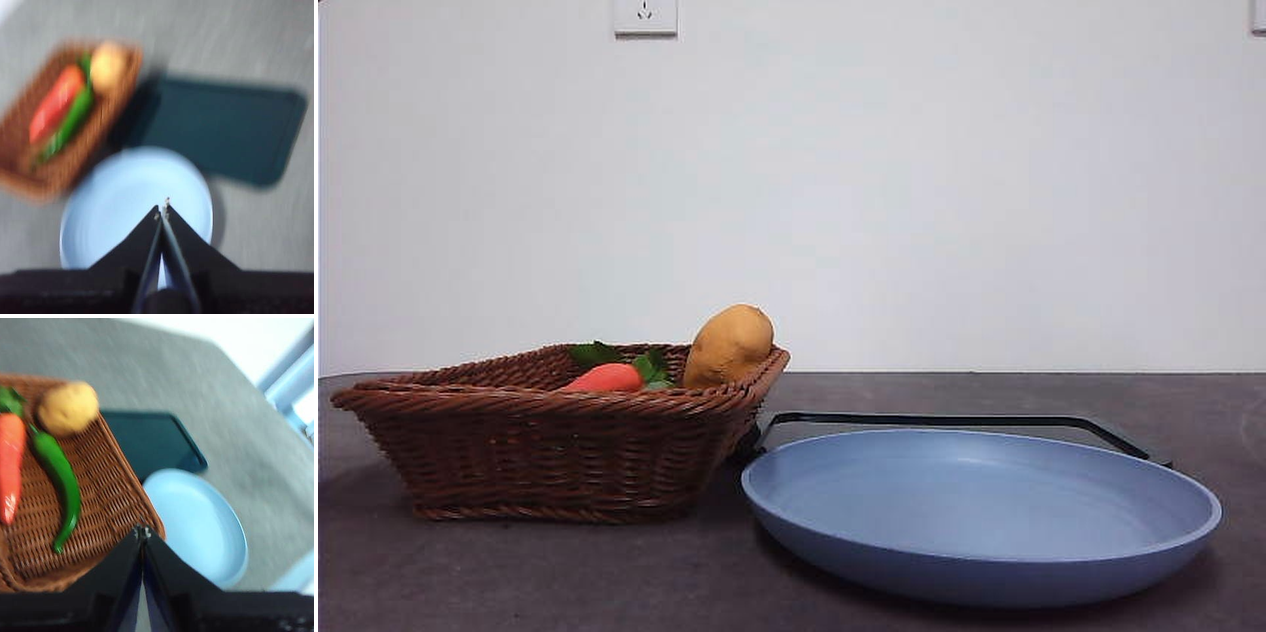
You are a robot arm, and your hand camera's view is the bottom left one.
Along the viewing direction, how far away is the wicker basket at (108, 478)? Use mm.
401mm, roughly.
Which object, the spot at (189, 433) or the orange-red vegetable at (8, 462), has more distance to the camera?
The spot at (189, 433) sits farther back.
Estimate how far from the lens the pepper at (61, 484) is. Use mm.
About 360mm.
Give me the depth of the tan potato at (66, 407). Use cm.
It's about 38.4cm away.
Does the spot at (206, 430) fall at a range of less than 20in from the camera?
no
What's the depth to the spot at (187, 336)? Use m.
The depth is 1.025m.
